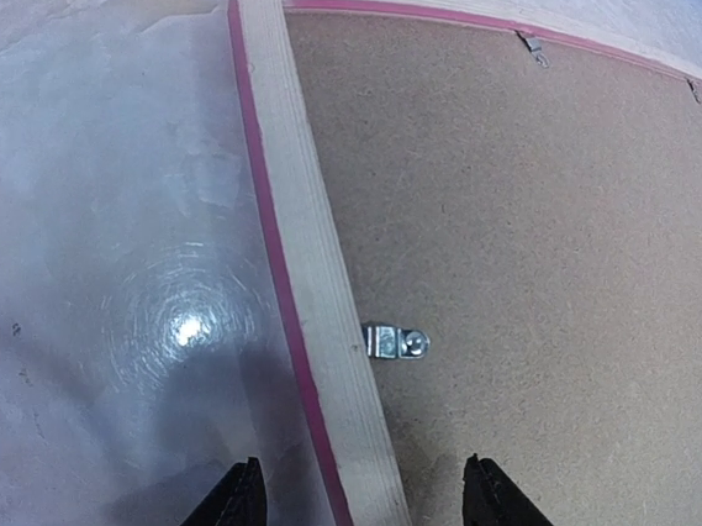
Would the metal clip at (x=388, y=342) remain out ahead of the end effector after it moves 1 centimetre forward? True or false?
True.
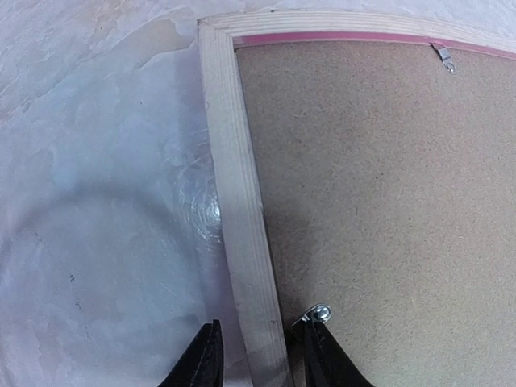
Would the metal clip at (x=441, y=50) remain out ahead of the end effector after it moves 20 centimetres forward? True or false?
False.
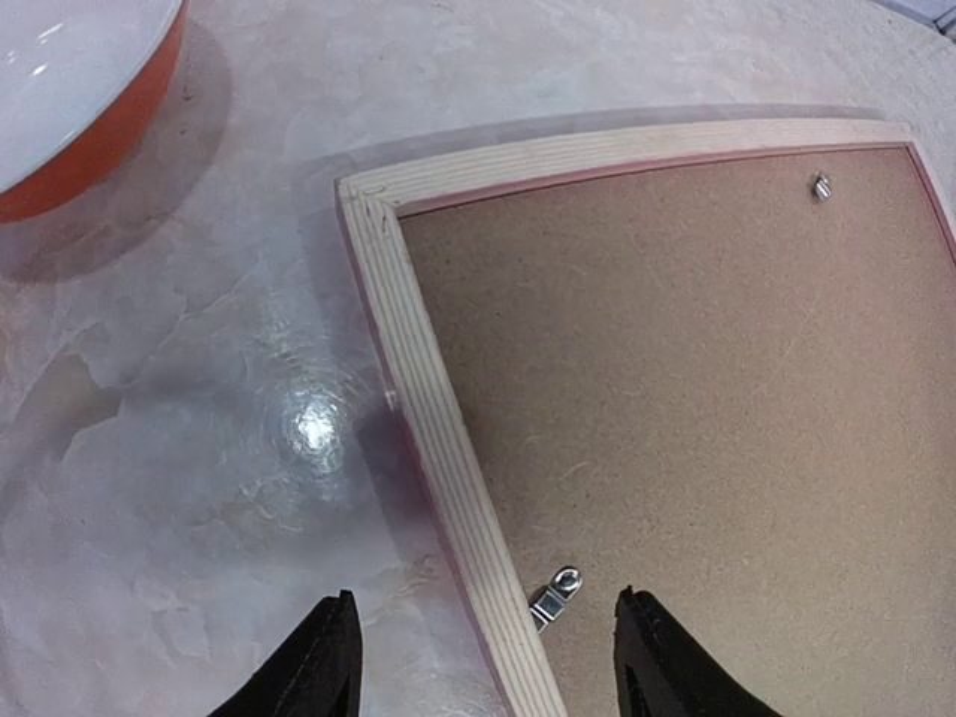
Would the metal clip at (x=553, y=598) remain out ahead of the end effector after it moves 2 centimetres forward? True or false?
True.
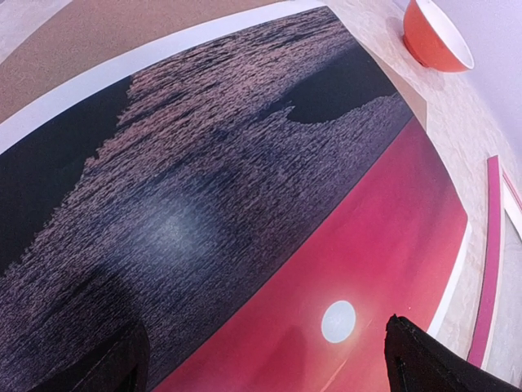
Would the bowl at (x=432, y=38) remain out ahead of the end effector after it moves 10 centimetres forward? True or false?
True.
